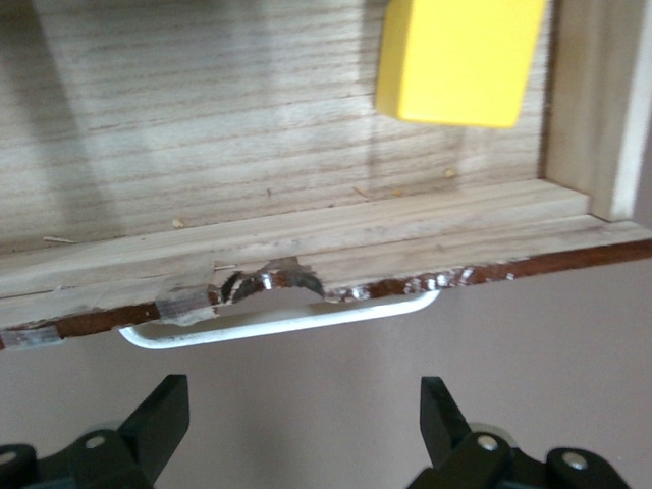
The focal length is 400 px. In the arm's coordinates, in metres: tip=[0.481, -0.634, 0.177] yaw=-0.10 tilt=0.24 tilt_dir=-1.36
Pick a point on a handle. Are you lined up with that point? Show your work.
Handle: pixel (153, 336)
Where the gripper would land: (302, 326)
Offset right in the image ≈ -0.084 m
Offset up in the image ≈ -0.004 m
Image right, in the arm's axes = (cos(yaw), sin(yaw)) = (cos(-0.10), sin(-0.10)) = (0.995, -0.100)
Image up, in the arm's axes = (-sin(yaw), cos(yaw)) = (0.100, 0.995)
Move = offset right × image right + offset up × image up = -0.084 × (0.995, -0.100) + (-0.004) × (0.100, 0.995) = (-0.084, 0.004) m
New position = tip + move = (0.481, -0.634) + (-0.084, 0.004) = (0.397, -0.630) m
Length of the move = √((-0.084)² + 0.004²) = 0.084 m
Lined up (within 0.02 m)? 0.084 ≥ 0.02, so no
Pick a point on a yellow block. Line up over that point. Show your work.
Yellow block: pixel (455, 56)
Where the gripper would land: (302, 326)
Offset right in the image ≈ 0.062 m
Offset up in the image ≈ 0.132 m
Image right, in the arm's axes = (cos(yaw), sin(yaw)) = (cos(-0.10), sin(-0.10)) = (0.995, -0.100)
Image up, in the arm's axes = (-sin(yaw), cos(yaw)) = (0.100, 0.995)
Move = offset right × image right + offset up × image up = 0.062 × (0.995, -0.100) + 0.132 × (0.100, 0.995) = (0.075, 0.125) m
New position = tip + move = (0.481, -0.634) + (0.075, 0.125) = (0.556, -0.509) m
Length of the move = √(0.075² + 0.125²) = 0.146 m
Lined up before the move (within 0.02 m)? 0.146 ≥ 0.02, so no
